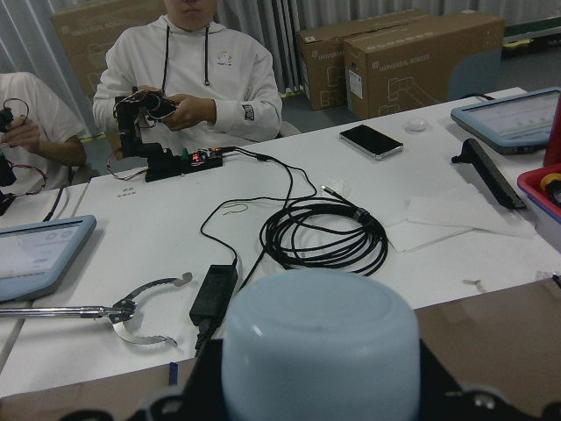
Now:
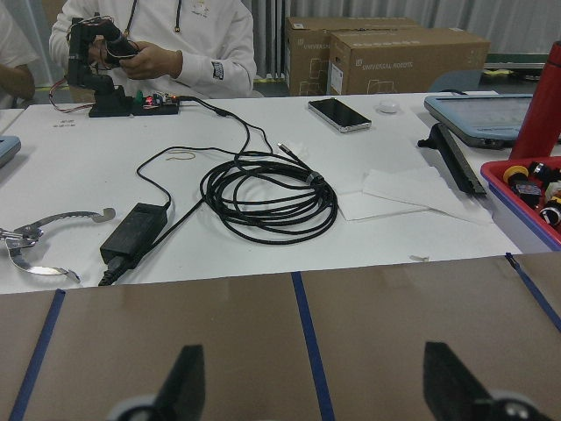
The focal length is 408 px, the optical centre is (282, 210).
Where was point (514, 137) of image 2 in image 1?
[545, 140]
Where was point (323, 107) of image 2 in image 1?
[354, 136]
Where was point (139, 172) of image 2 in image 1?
[203, 231]
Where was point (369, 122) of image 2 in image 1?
[401, 145]
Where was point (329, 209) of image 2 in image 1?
[379, 243]
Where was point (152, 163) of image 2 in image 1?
[212, 220]
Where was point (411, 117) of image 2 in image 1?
[440, 131]
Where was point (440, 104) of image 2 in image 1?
[467, 116]
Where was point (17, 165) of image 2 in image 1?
[96, 240]
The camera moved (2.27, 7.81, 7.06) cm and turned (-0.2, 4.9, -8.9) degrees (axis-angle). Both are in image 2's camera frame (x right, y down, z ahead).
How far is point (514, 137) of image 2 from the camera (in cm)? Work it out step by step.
In image 1: (545, 140)
Lens distortion: small
Corrected for the turn = (545, 140) rotated by (0.2, -4.9, 8.9) degrees = (506, 179)
Shift in y = 179 - 137 = 42 px
Pixels from centre = 179 - 210 = -31 px
Depth = (focal length * move down - pixels from centre * move ahead) / shift = (408 * 7.81 - (-31) * 7.06) / 42 = (3186.48 - (-218.86)) / 42 = 3405.34 / 42 = 81.1 cm
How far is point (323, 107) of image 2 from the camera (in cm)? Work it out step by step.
In image 1: (354, 136)
Lens distortion: small
Corrected for the turn = (354, 136) rotated by (0.2, -4.9, 8.9) degrees = (329, 145)
Shift in y = 145 - 107 = 38 px
Pixels from centre = 145 - 210 = -65 px
Depth = (focal length * move down - pixels from centre * move ahead) / shift = (408 * 7.81 - (-65) * 7.06) / 38 = (3186.48 - (-458.9)) / 38 = 3645.38 / 38 = 95.9 cm
